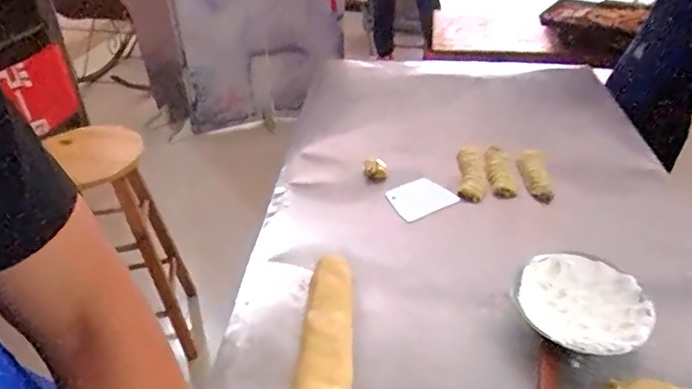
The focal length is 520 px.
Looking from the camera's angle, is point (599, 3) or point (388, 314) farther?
point (599, 3)

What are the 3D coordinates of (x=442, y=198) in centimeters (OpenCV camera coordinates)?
(19.5, 0.9, 104.3)

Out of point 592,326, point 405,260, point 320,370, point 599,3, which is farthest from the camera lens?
point 599,3

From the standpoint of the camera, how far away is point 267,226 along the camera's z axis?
0.94m

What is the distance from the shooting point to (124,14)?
8.459ft

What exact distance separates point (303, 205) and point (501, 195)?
40.7cm

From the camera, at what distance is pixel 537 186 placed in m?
1.06

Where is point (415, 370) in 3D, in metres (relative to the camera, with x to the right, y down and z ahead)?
(0.097, 0.247, 0.727)

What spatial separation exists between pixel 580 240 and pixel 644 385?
0.42 m

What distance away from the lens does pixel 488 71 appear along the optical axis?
167.4 cm

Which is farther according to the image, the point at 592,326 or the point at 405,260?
the point at 405,260

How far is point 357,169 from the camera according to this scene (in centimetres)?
109.2

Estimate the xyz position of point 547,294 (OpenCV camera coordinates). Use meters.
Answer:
(0.313, 0.155, 0.804)

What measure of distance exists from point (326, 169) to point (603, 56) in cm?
208.5

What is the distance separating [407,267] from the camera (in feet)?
2.87

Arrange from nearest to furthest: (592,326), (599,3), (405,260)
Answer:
1. (592,326)
2. (405,260)
3. (599,3)

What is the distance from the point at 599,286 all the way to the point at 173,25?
7.320 ft

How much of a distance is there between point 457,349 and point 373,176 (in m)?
0.44

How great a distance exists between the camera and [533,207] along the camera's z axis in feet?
3.43

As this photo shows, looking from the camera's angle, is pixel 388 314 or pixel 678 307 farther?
pixel 678 307

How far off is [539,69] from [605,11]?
119.2 cm

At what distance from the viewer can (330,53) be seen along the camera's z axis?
244.4 cm

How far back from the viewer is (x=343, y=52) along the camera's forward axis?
94.78 inches
